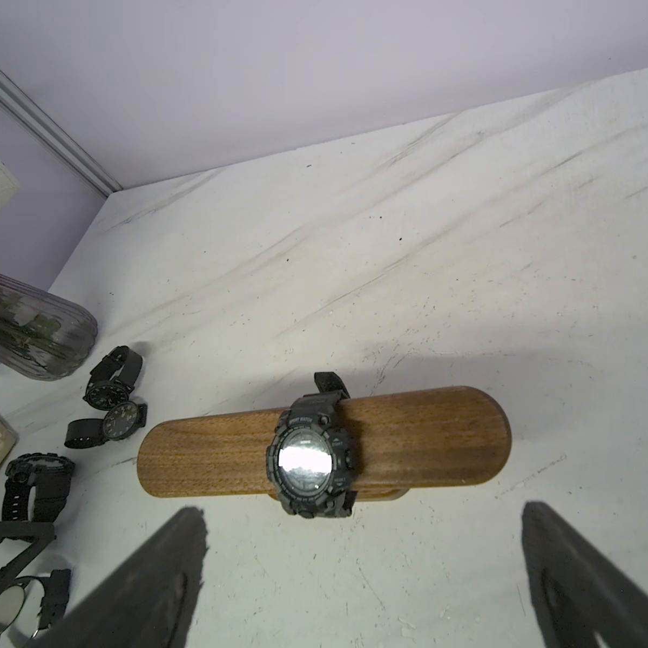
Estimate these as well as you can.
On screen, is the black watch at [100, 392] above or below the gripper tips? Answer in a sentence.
In the shot, the black watch at [100, 392] is above the gripper tips.
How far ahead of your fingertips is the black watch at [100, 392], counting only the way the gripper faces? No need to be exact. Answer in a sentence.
The approach-axis offset between the TCP and the black watch at [100, 392] is 10 inches.
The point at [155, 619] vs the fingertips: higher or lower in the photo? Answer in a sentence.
In the photo, the point at [155, 619] appears lower than the fingertips.
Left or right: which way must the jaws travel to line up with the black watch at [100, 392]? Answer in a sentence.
Relative to the gripper, the black watch at [100, 392] is on the left.
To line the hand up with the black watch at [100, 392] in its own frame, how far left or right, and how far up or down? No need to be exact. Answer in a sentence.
To center the black watch at [100, 392] on the tool axis, the gripper moves 11 inches to the left and 6 inches down.
